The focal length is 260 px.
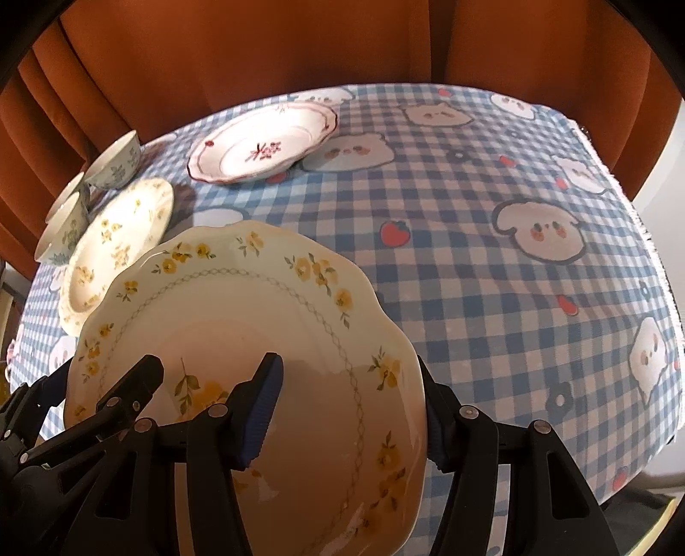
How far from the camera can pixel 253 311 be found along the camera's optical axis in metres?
0.14

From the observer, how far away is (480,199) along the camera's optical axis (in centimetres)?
21.0

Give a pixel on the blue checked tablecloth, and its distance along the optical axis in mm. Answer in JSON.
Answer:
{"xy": [471, 257], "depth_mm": 183}

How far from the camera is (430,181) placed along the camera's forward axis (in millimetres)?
225

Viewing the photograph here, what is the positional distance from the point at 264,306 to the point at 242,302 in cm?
1.4

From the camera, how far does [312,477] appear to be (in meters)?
0.10

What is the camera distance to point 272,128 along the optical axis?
0.947 ft

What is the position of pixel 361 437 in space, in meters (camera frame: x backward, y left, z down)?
(-0.096, -0.009, 0.059)

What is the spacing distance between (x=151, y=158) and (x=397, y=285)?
1.608ft

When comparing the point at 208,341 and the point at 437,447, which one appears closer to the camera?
the point at 437,447

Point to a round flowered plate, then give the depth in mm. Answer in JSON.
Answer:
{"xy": [116, 240], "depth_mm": 237}

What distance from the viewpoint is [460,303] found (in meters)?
0.17

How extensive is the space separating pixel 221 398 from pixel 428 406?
101 millimetres

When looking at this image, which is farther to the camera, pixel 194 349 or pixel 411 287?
pixel 411 287

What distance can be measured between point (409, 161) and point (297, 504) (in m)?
0.29

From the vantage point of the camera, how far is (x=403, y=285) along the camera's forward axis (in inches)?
7.02

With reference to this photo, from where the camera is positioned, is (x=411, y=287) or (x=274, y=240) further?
(x=411, y=287)

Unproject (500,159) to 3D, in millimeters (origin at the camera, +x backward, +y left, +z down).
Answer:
(-238, -187, -156)

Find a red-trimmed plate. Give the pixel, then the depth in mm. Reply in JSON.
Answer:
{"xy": [261, 146], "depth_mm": 275}

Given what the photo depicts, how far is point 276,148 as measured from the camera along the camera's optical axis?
266 millimetres
